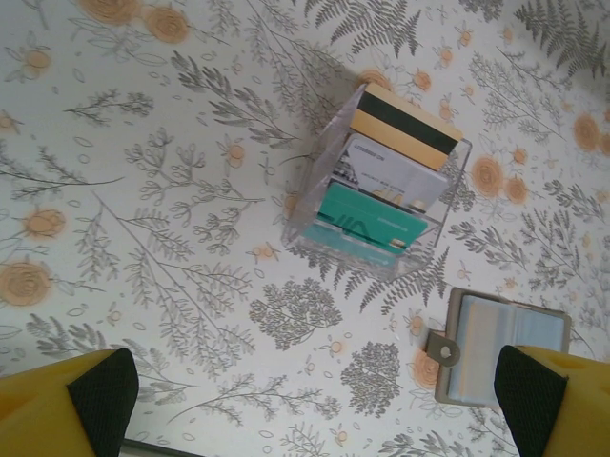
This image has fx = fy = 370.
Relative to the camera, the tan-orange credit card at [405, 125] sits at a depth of 268 millimeters.
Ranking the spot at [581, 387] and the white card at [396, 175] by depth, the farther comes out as the white card at [396, 175].
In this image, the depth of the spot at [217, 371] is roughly 266 millimeters.
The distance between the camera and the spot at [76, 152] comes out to 243 millimeters.
